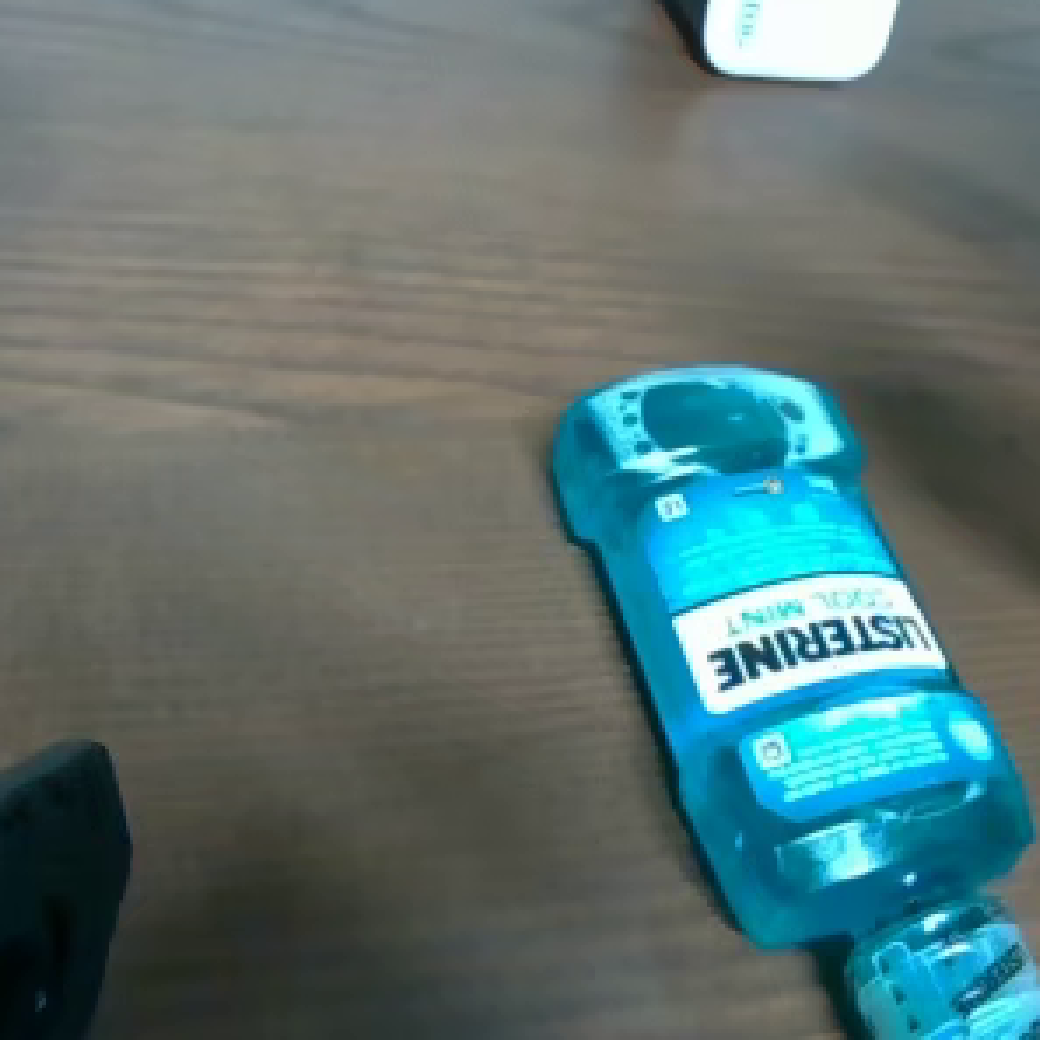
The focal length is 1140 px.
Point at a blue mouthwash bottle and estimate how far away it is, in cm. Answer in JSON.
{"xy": [849, 789], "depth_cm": 21.1}
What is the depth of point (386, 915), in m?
0.21
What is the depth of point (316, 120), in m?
0.40
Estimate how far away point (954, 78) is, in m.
0.54
